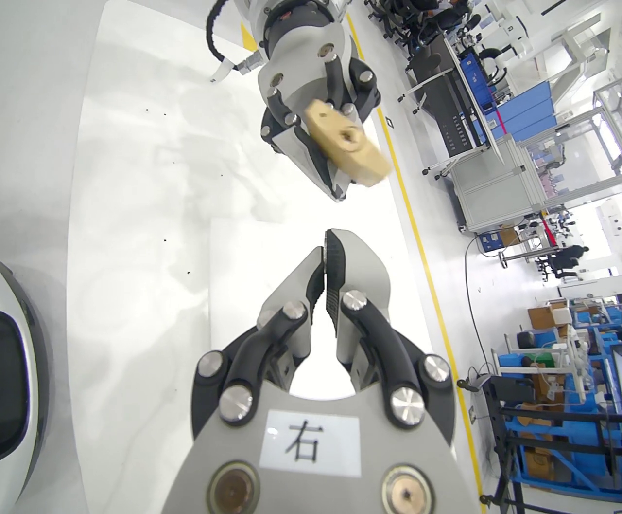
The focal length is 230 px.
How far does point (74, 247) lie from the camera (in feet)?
0.701

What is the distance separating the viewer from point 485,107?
2.283m

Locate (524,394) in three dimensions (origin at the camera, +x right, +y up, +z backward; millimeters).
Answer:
(1675, -1201, -1700)

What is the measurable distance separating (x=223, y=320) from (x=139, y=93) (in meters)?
0.321

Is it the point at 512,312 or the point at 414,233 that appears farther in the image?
the point at 512,312

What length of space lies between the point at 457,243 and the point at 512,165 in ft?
3.334

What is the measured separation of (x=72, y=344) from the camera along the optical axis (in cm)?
19.4

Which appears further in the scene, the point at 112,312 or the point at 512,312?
the point at 512,312

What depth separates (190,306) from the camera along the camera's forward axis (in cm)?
26.1

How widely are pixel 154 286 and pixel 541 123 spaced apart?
7922 mm

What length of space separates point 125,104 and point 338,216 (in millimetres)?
364

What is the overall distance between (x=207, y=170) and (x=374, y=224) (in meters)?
0.352

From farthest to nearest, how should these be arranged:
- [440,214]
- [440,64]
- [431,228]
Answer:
[440,64]
[440,214]
[431,228]

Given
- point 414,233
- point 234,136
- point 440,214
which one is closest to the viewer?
point 234,136

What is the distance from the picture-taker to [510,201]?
249.0 centimetres

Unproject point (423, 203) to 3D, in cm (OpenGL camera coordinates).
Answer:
(112.9, 43.0, -239.1)

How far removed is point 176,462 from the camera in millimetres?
210

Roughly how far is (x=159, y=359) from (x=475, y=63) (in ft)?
10.915

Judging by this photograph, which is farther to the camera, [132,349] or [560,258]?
[560,258]

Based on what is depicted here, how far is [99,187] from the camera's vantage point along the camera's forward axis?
239 millimetres

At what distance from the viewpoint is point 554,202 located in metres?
2.205

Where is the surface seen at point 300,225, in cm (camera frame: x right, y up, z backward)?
(-2.3, 3.3, -38.8)

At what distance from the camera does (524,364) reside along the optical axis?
7.892 ft
